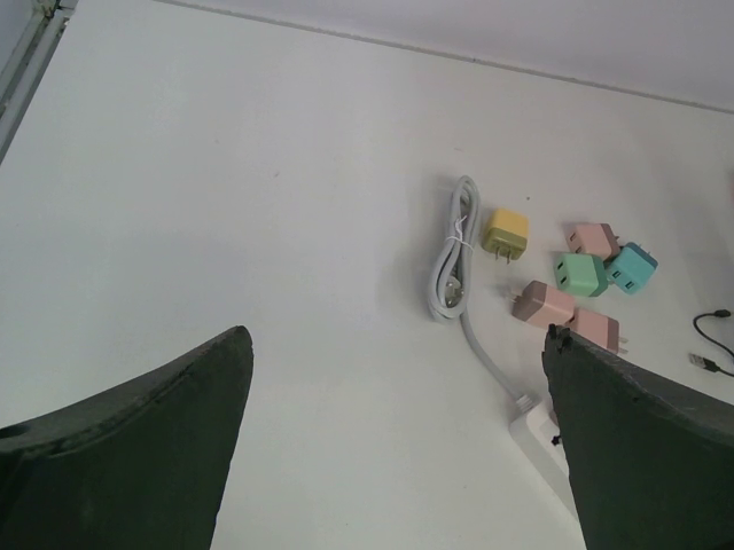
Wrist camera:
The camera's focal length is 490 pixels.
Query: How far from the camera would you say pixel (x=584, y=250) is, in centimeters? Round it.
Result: Pixel (x=584, y=250) sits about 52 centimeters away.
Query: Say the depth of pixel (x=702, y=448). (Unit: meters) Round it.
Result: Looks like 0.07 meters.
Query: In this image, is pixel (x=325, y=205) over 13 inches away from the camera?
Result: Yes.
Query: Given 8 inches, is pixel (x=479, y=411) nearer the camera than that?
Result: No.
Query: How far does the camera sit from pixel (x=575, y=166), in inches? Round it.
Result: 24 inches from the camera.
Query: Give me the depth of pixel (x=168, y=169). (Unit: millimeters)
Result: 490 millimeters, roughly.
